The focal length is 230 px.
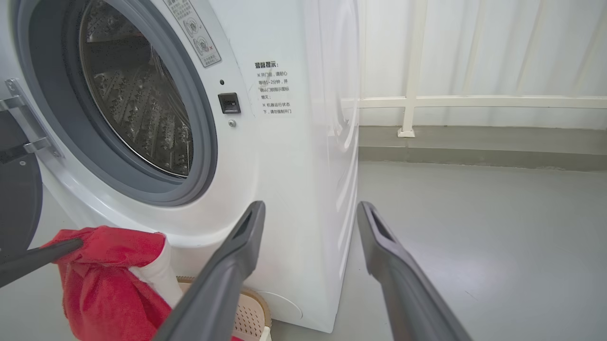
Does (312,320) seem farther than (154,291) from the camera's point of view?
Yes

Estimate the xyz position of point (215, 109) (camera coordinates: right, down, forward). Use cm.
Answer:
(-9.5, -6.5, 25.6)

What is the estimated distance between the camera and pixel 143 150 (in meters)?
0.48

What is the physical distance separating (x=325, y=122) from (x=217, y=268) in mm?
197

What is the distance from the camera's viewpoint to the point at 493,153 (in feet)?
2.75

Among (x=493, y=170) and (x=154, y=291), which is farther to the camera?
(x=493, y=170)

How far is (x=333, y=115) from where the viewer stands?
0.894 feet

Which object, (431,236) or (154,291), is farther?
(431,236)

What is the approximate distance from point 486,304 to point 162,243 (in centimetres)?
59.4

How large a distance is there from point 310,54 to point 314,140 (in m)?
0.07

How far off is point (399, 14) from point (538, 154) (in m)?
0.71

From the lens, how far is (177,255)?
416 mm

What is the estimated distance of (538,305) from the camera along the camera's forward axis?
0.42 metres

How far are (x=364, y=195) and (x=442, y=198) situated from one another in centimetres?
24.7

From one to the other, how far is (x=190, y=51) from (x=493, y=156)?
3.380 feet

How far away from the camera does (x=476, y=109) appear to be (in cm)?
95.8

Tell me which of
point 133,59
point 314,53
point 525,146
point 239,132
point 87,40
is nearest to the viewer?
point 314,53

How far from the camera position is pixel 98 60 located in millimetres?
407

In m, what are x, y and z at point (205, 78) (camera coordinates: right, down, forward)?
(-0.100, -0.092, 0.240)

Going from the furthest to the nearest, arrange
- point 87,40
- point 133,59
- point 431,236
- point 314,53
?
point 431,236 → point 133,59 → point 87,40 → point 314,53

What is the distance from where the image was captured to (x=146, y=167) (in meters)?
0.45

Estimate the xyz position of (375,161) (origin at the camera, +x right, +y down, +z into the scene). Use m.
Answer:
(0.316, -0.028, 0.987)

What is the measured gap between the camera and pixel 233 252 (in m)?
0.07
